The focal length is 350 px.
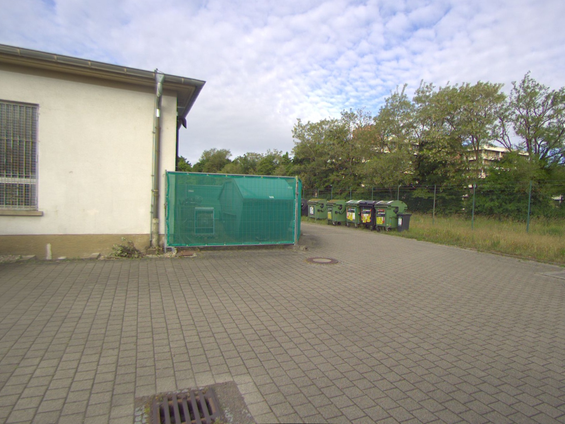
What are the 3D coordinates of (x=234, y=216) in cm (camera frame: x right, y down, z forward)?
(-125, 12, 924)

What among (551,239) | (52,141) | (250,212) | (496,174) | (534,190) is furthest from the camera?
(496,174)

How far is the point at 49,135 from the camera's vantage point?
7.88 m

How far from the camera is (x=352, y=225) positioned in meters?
17.5

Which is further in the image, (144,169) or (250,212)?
(250,212)

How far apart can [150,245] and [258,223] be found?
9.02 ft

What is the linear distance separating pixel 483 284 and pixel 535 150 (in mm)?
30293

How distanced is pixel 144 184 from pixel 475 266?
26.3 feet

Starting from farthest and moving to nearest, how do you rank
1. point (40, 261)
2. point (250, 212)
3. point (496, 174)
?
point (496, 174)
point (250, 212)
point (40, 261)

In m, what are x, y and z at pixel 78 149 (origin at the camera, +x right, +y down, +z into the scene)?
(-4.60, -1.35, 8.09)

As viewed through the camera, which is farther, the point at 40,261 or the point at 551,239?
the point at 551,239

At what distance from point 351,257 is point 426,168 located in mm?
32006

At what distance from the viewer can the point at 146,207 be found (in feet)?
28.6

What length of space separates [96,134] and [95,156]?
487 mm

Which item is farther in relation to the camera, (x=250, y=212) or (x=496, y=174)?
(x=496, y=174)

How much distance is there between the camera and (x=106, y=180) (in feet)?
27.4

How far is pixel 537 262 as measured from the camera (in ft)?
27.4

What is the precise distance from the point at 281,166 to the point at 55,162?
66.1 metres

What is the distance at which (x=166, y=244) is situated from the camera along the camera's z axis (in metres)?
8.82

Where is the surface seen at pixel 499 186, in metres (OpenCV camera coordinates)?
(18.13, -2.03, 28.20)

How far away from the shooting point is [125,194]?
335 inches

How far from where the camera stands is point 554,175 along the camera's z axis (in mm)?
26731

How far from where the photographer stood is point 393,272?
23.1 feet
